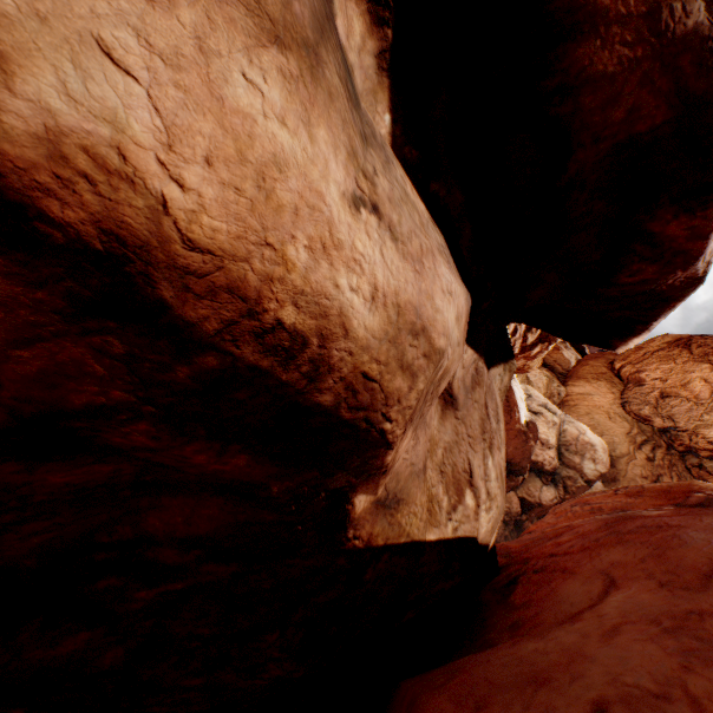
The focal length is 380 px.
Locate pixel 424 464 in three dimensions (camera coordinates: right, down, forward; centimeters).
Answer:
(59, 94, 332)

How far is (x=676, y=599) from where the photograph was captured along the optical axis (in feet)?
9.57

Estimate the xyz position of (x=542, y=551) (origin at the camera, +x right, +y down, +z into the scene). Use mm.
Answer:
(2718, 2851, 5603)

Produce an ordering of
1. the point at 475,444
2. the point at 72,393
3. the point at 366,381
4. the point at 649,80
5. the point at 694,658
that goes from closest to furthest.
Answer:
the point at 72,393
the point at 366,381
the point at 694,658
the point at 649,80
the point at 475,444

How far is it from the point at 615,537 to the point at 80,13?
20.9 feet

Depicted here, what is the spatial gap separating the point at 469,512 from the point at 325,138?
3873 millimetres

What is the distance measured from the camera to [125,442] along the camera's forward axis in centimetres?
161

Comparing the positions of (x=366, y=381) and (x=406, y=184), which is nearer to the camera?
(x=366, y=381)

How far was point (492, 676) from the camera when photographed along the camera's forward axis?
2.21 meters

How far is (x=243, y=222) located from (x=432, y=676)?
3.06m

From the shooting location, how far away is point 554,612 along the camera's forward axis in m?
3.62

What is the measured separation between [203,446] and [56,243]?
3.21 ft

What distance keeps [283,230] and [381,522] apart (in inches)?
94.7

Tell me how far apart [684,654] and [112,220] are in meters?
3.21

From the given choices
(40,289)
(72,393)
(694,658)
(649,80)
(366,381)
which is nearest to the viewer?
(40,289)

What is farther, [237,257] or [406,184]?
[406,184]

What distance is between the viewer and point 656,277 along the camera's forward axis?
370 cm

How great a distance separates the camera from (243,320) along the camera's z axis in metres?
1.37

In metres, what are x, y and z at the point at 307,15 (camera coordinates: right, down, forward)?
(-0.17, -1.18, 1.29)

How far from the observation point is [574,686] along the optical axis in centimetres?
187

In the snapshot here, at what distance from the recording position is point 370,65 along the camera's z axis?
6.53 ft

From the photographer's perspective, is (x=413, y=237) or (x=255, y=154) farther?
(x=413, y=237)

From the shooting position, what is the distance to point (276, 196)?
1310 millimetres
